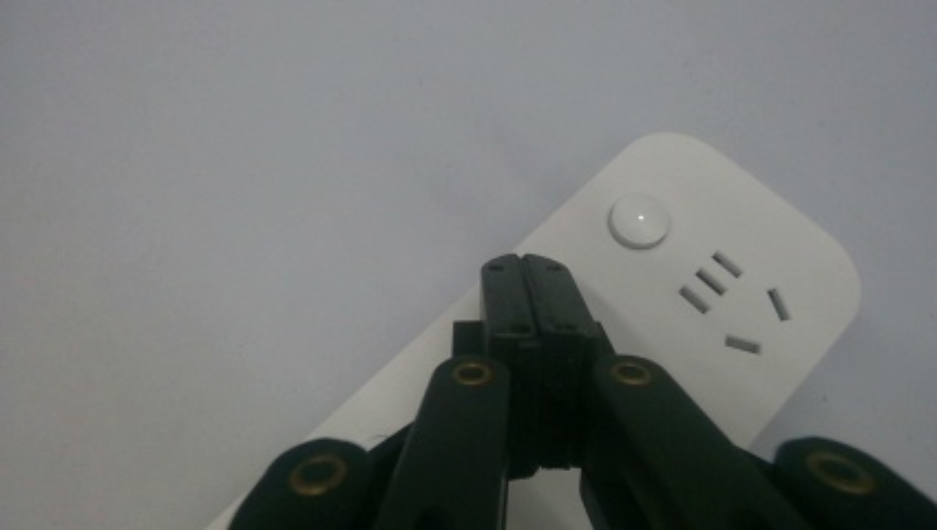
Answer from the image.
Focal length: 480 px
**Question:** If someone looks at a mirrored copy of this photo, which side, left or right, should they search for the white power strip?
**Answer:** left

**Question:** Suppose a toy car drives from the white power strip straight to the photo's right side. Does it have to cross the middle of the photo?
**Answer:** no

